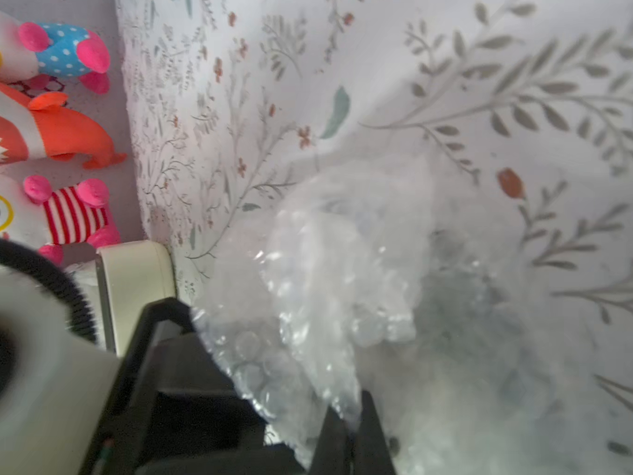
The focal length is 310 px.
The cream container near (135, 278) is how far from the camera, in centimetres? Answer in a sentence.
=> It's 40.8 cm away.
Estimate how far from the lens the greyish plate near (465, 307) is. (Unit: centimetres) Answer in a sentence.
=> It's about 10.8 cm away.
Say the depth of the point at (148, 155). (Unit: centimetres) Tell me briefly.
=> 48.3 cm or so.
camera to the point at (293, 82) distance pls
(Unit: centimetres) Answer in a sentence.
=> It's roughly 17.9 cm from the lens.
